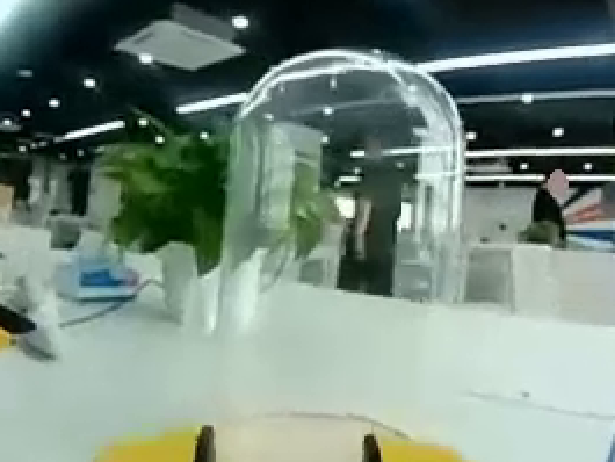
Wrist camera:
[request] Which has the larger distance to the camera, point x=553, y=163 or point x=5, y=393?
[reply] point x=553, y=163
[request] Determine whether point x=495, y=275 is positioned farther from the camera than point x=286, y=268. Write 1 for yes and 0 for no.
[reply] 1
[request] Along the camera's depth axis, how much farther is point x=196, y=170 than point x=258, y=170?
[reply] 362 millimeters
